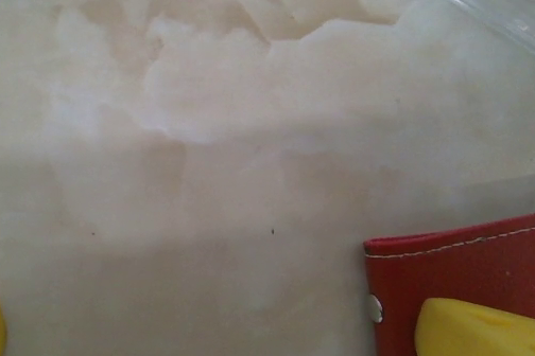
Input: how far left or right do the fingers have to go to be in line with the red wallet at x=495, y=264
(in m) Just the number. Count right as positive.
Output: 0.068
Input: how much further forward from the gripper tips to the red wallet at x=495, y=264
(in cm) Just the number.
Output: 0.9
